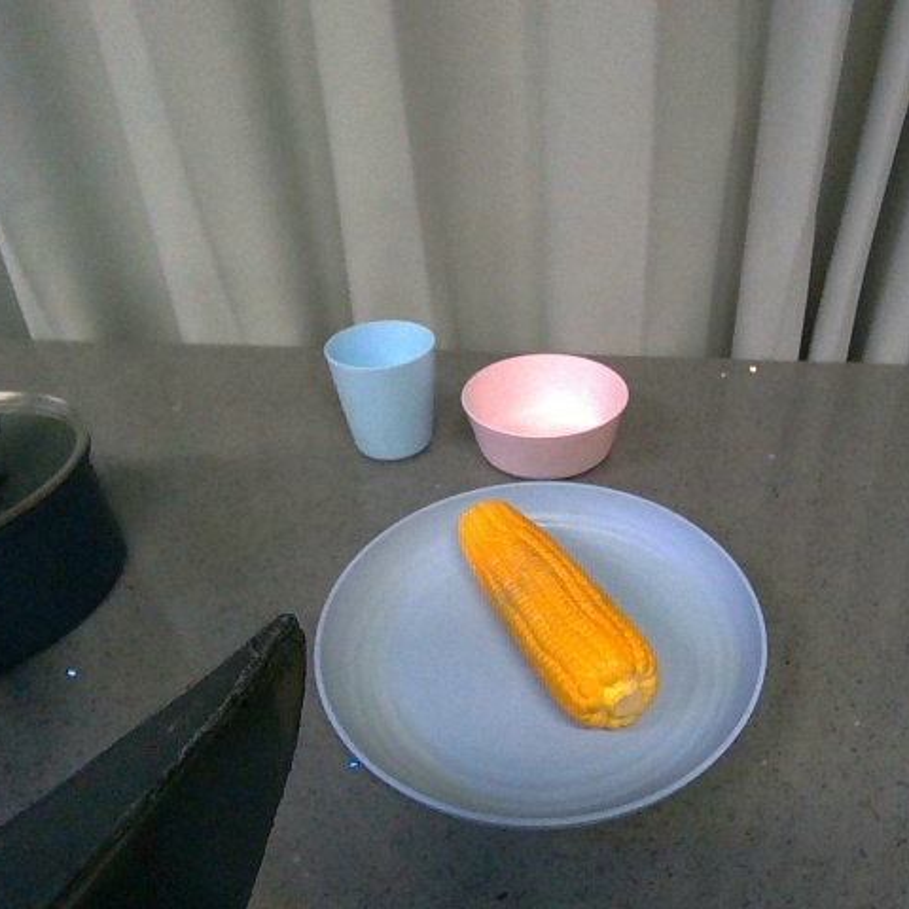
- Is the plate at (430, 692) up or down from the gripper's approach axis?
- down
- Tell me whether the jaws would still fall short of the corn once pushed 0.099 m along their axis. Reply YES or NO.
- YES
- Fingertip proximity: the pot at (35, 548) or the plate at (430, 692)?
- the plate
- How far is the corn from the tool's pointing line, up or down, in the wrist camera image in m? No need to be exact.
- down 0.17 m
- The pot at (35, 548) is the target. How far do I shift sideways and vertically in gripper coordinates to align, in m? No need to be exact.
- left 0.28 m; down 0.16 m
